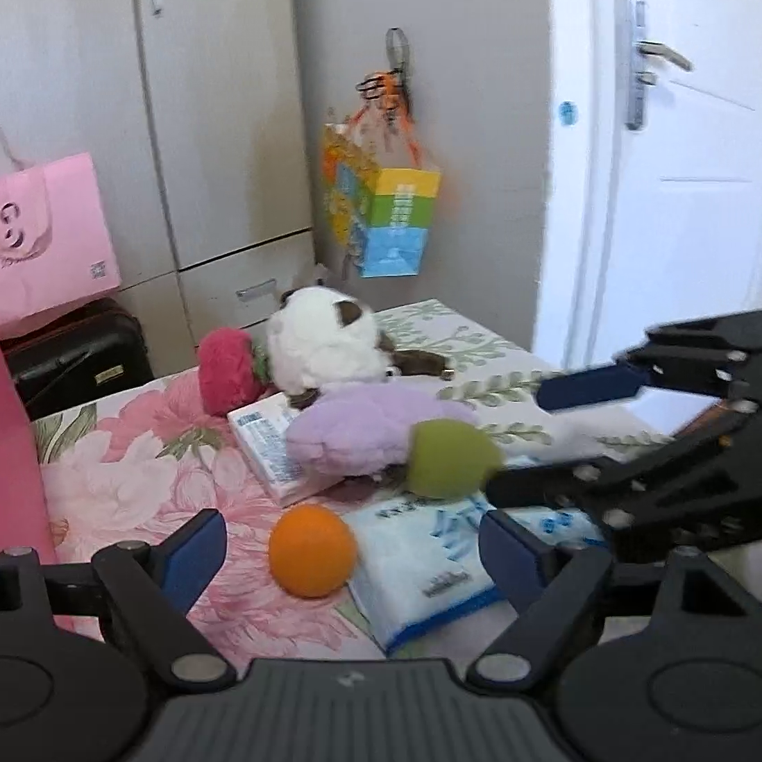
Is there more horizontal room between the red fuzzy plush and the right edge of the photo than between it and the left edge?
Yes.
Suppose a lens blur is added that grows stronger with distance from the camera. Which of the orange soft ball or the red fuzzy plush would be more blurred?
The red fuzzy plush.
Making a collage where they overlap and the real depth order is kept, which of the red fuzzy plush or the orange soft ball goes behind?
The red fuzzy plush.
